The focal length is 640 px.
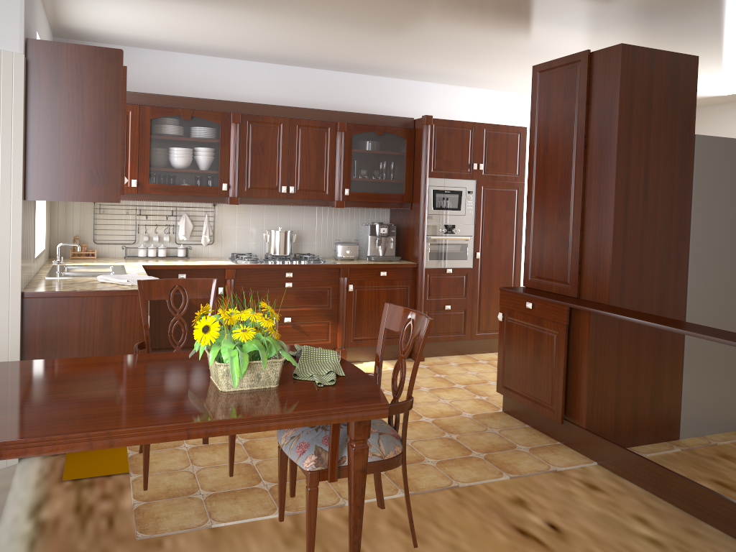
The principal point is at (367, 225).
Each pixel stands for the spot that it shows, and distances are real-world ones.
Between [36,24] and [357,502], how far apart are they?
10.3 feet

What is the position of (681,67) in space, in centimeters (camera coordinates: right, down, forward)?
(174, -88, 352)

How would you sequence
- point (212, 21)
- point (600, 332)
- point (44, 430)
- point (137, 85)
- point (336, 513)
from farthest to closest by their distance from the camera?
point (137, 85), point (212, 21), point (600, 332), point (336, 513), point (44, 430)

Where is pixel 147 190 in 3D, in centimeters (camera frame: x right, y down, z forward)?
(-158, -25, 457)

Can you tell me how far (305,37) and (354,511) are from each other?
3.44 meters

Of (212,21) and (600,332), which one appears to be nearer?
(600,332)

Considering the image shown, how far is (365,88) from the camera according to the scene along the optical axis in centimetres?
568

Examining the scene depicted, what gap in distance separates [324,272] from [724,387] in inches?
111

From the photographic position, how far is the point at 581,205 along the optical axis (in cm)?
359

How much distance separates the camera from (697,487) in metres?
2.73

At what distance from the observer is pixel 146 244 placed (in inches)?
198

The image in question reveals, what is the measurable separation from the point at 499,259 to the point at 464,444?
7.94 feet

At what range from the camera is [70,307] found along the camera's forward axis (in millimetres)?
3162

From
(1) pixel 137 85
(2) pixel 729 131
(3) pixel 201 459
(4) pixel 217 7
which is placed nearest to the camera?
(3) pixel 201 459

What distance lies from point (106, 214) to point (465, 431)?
313 centimetres

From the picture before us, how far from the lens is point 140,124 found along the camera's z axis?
4.53m

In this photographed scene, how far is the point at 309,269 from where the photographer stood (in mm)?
4947

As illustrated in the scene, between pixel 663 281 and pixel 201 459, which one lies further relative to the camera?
pixel 663 281

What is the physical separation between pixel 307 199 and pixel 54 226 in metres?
1.90

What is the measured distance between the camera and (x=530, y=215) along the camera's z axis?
401cm

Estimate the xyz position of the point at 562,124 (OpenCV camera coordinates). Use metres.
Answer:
(1.15, -0.59, 3.74)

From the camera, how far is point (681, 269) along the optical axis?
3.60 m

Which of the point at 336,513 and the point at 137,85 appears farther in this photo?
the point at 137,85
